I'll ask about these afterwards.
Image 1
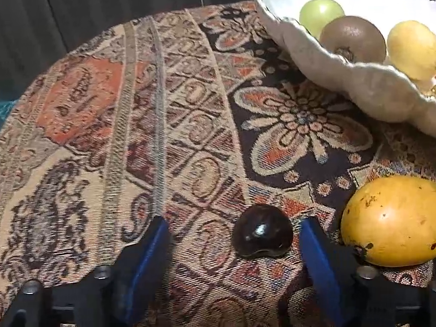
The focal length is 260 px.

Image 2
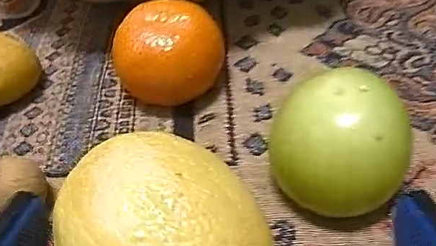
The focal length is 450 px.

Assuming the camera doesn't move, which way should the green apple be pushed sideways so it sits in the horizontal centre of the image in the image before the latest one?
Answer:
left
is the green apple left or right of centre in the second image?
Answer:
right
